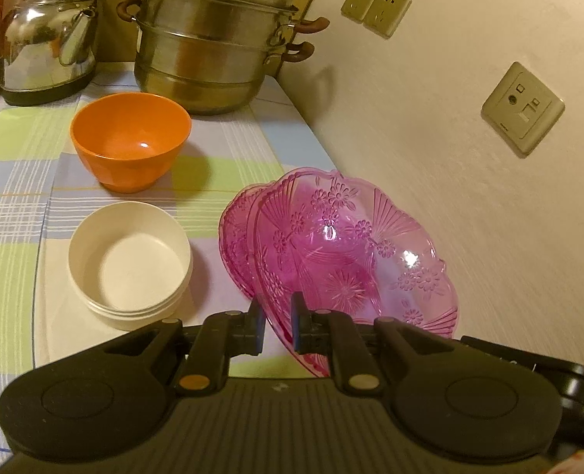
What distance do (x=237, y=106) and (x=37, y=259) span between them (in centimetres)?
41.6

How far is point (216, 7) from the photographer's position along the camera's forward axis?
30.5 cm

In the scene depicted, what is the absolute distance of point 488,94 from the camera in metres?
0.267

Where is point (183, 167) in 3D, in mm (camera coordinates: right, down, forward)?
(-151, -96, 375)

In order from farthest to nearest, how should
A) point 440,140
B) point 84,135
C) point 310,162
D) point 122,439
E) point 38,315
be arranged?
1. point 310,162
2. point 440,140
3. point 84,135
4. point 38,315
5. point 122,439

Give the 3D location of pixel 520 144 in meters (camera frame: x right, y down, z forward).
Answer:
(0.265, -0.103, 0.243)

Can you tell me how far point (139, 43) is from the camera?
360mm

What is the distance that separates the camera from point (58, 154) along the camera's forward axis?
0.980ft

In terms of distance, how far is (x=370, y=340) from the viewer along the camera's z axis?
0.305 ft

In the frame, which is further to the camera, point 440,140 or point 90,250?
point 440,140

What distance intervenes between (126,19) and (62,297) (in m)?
0.478

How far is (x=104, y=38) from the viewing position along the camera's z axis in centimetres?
41.7

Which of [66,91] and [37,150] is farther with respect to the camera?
[66,91]

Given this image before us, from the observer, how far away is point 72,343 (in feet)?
0.632

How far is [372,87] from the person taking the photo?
439mm

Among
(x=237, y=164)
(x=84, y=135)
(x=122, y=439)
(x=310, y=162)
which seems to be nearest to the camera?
(x=122, y=439)

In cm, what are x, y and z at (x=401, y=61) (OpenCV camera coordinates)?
(17.8, -27.8, 37.6)

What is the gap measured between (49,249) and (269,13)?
436 millimetres

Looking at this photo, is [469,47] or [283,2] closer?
[469,47]

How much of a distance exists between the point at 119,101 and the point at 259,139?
0.821ft

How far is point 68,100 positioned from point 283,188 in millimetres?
480

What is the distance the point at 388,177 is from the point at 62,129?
53.0cm

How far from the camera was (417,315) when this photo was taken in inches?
8.46
